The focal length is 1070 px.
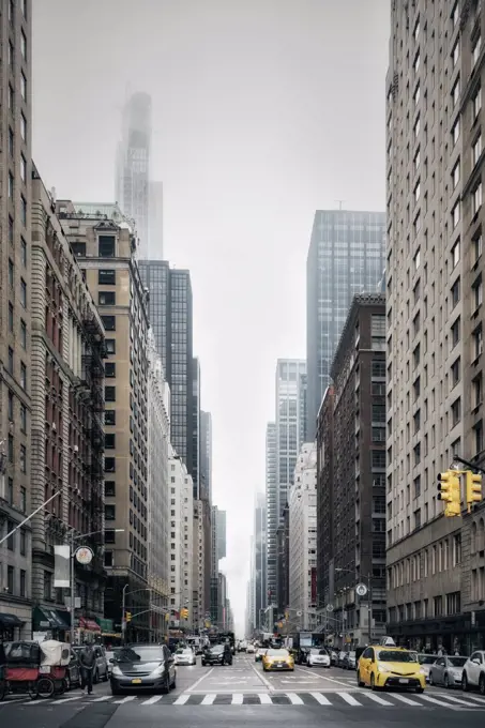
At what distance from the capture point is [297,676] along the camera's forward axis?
61281 mm

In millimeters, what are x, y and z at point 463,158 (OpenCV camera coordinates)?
(15302, -14225, 74562)

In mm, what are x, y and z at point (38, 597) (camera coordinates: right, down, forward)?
(-13736, 15713, 72188)

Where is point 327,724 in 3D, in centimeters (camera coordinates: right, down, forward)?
(201, 855, 2552)

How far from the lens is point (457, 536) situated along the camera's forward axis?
73875 millimetres

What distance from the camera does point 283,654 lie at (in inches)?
2687

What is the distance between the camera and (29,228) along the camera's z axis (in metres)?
73.4

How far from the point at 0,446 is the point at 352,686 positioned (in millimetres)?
25712

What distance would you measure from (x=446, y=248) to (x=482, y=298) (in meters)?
12.1

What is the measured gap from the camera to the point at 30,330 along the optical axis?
72562mm

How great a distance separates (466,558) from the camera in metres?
69.9

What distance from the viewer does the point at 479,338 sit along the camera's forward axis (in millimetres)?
69500

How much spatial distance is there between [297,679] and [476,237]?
31.7 m

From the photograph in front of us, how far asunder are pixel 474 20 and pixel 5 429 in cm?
4119

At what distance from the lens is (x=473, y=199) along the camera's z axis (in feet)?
238

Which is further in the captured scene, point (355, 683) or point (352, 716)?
point (355, 683)

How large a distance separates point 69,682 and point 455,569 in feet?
123

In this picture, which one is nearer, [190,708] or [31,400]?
[190,708]

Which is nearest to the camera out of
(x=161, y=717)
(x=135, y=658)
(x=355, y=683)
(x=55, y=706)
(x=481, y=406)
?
(x=161, y=717)

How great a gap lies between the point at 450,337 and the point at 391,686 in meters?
39.8

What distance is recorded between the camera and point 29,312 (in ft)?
238

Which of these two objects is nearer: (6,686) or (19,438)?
(6,686)

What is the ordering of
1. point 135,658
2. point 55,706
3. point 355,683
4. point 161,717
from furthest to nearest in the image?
point 355,683
point 135,658
point 55,706
point 161,717
